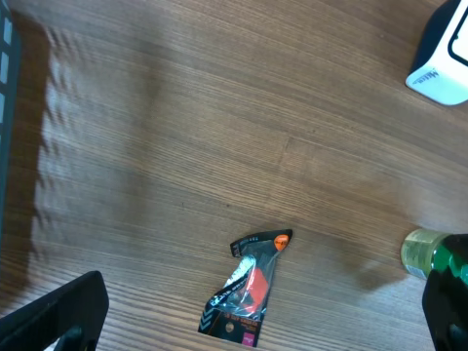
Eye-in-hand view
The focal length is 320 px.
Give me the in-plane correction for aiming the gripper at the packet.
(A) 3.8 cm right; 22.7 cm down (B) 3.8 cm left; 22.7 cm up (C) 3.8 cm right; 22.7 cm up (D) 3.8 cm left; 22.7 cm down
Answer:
(D) 3.8 cm left; 22.7 cm down
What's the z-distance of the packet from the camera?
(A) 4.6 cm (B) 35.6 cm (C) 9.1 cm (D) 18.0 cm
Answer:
(B) 35.6 cm
